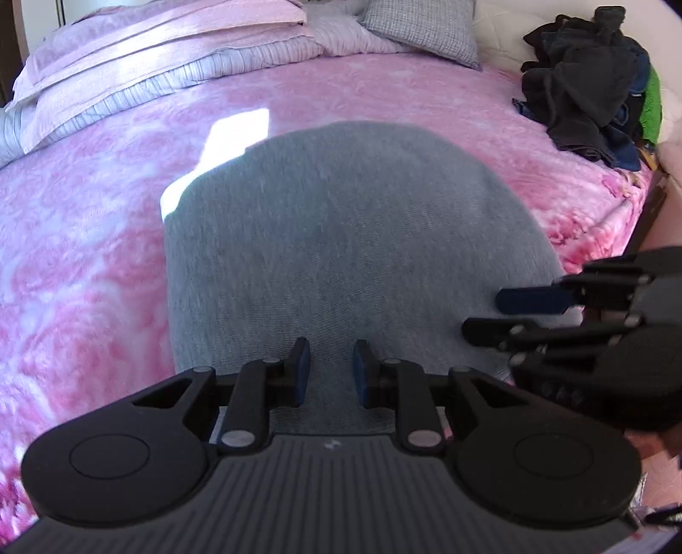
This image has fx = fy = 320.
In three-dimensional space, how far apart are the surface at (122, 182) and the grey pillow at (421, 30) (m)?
Straight line: 0.939 metres.

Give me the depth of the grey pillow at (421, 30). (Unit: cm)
I'd estimate 75.9 centimetres.

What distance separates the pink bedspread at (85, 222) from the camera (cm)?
Estimated at 30.2 centimetres.

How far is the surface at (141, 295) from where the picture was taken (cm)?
Depth: 22.8 centimetres.

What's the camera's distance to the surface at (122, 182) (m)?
Somewhere near 0.356 metres.

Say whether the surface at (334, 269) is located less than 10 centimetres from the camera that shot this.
no

